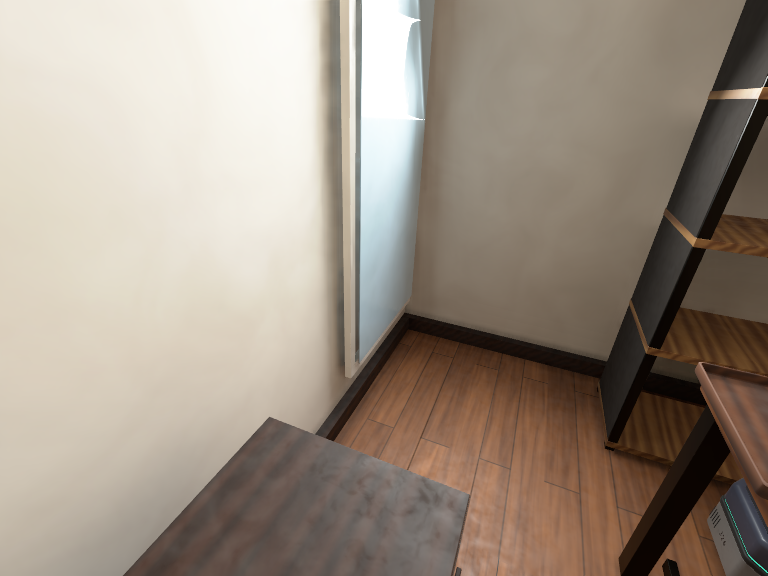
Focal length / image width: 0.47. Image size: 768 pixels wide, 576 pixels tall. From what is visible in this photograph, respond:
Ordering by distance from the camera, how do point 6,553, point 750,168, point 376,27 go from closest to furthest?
point 6,553 < point 376,27 < point 750,168

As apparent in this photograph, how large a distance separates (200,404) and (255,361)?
19.8 cm

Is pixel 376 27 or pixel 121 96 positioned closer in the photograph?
pixel 121 96

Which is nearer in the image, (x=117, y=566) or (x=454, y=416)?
(x=117, y=566)

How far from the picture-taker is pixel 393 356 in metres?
2.190

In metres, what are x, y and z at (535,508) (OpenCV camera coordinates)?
(0.567, 0.825, 1.404)

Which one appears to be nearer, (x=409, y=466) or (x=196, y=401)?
(x=196, y=401)

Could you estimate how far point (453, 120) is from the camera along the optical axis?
187.2 centimetres

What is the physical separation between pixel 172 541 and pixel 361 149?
1088mm

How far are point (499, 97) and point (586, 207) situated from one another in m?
0.666

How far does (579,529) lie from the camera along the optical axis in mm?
1341

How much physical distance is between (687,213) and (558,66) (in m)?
0.818

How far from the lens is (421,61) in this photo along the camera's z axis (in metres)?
1.557

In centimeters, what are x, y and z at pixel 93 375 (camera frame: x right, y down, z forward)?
(-50.8, 15.3, 65.6)

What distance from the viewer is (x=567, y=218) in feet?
6.085

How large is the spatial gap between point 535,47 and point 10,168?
1.838 m

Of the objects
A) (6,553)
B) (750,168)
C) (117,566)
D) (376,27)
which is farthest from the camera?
(750,168)

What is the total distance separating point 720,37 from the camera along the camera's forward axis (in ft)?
4.592

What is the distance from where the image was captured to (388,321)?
1.880 meters

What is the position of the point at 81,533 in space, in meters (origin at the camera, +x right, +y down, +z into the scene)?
(-0.561, 0.455, 0.697)

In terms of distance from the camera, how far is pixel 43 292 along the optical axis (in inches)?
22.09

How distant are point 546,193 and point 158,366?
177.0 centimetres

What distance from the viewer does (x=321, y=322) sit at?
4.622ft
